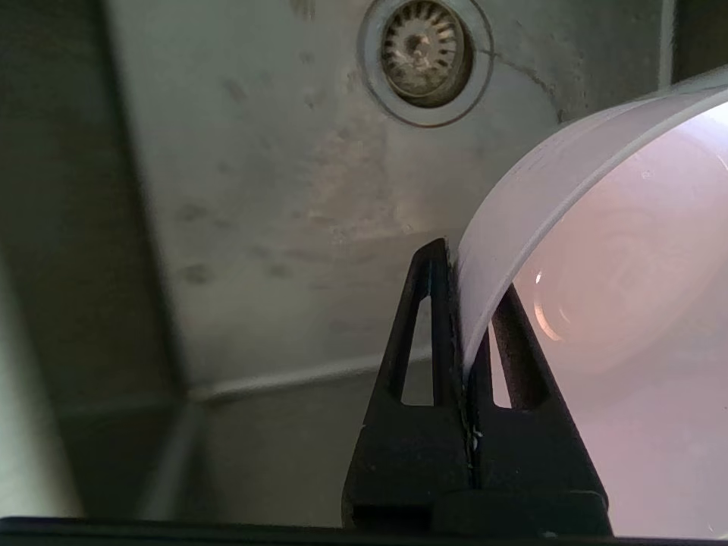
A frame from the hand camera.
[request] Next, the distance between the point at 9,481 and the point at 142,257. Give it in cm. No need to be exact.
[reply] That's roughly 20 centimeters.
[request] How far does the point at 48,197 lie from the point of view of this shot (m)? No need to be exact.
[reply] Roughly 0.25 meters from the viewpoint.
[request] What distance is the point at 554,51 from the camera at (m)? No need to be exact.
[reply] The point at 554,51 sits about 0.43 meters away.
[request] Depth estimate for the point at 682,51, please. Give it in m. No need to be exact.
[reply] That's 0.42 meters.
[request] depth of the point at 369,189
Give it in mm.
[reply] The camera is 430 millimeters from the point at 369,189.
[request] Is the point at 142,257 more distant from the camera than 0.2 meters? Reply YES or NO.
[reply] YES.
